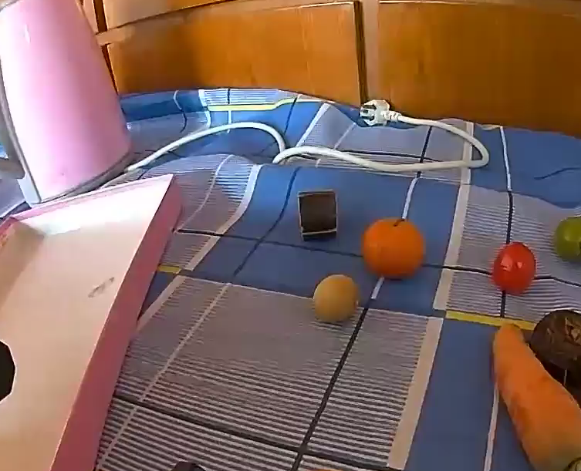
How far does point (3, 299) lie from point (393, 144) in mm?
368

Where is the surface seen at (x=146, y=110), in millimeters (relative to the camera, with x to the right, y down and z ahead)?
(-201, -175, 618)

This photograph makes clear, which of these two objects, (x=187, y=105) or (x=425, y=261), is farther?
(x=187, y=105)

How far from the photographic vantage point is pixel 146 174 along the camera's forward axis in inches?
17.96

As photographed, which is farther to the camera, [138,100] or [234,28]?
[138,100]

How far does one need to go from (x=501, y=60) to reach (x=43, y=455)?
51.9 centimetres

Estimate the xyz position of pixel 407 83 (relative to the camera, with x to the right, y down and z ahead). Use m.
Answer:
(0.123, -0.175, 0.506)

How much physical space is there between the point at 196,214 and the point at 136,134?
0.285 m

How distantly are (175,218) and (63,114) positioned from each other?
0.193 meters

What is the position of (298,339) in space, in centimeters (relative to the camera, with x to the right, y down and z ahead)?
(0.4, 5.6, 25.1)

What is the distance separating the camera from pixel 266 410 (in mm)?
210

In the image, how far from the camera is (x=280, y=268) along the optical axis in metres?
0.311

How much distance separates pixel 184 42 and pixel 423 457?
568mm

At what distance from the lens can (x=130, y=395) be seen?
23.0 cm

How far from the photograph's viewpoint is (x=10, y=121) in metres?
0.420

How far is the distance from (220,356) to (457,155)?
292mm

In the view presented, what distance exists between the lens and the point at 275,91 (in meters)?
0.561

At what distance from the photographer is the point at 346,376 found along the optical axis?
0.222 m

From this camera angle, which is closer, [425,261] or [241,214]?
[425,261]

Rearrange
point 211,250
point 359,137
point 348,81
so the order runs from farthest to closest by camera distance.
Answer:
point 348,81
point 359,137
point 211,250

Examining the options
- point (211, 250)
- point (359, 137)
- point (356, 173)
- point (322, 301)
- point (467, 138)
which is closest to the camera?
point (322, 301)

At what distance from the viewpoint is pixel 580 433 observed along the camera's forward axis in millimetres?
144

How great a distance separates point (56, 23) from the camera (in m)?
0.407
